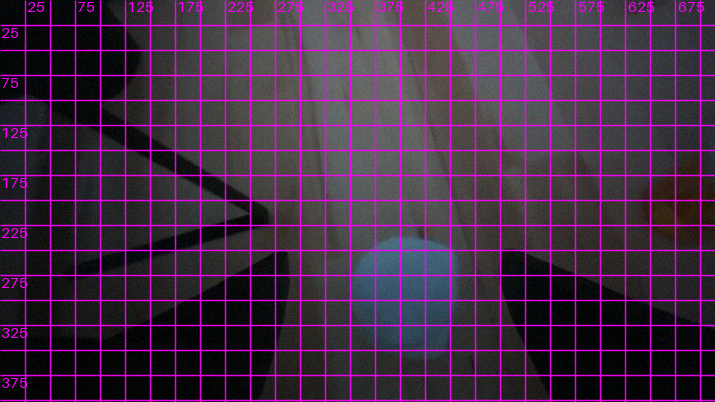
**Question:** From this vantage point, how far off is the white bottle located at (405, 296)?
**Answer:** Depth: 127 millimetres.

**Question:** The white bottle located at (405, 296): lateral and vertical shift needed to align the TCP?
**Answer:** Jog 5 millimetres to the right and 18 millimetres down.

